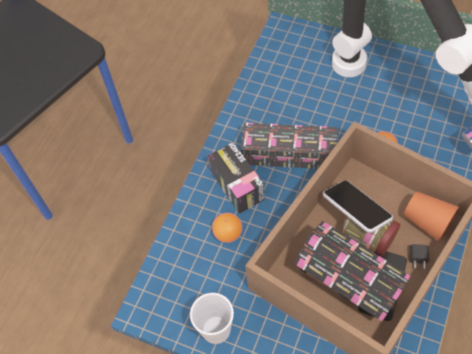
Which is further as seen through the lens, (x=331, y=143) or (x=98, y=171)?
(x=98, y=171)

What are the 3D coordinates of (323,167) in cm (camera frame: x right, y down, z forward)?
(17.8, -1.9, 133.2)

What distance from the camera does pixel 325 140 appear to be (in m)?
1.432

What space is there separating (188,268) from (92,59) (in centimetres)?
80.1

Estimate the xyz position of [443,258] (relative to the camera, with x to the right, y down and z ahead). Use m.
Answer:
(0.386, 0.152, 1.215)

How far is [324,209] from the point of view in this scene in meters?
1.414

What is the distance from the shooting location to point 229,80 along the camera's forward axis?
2.399 m

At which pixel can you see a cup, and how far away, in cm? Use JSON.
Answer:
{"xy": [212, 317], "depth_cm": 130.3}

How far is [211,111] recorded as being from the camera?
2329 mm

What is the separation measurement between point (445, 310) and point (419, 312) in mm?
51

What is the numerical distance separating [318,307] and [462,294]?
91.6cm

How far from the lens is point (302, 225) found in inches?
55.04

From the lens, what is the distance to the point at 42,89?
6.009 ft

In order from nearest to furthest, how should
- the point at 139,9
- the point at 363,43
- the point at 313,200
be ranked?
the point at 313,200, the point at 363,43, the point at 139,9

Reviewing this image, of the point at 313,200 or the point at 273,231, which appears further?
the point at 313,200

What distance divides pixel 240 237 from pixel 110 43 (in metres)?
1.396

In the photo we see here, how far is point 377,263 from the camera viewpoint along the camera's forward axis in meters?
1.214

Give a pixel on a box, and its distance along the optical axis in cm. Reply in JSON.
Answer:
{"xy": [287, 144], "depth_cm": 143.2}

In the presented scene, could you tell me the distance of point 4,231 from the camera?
83.83 inches
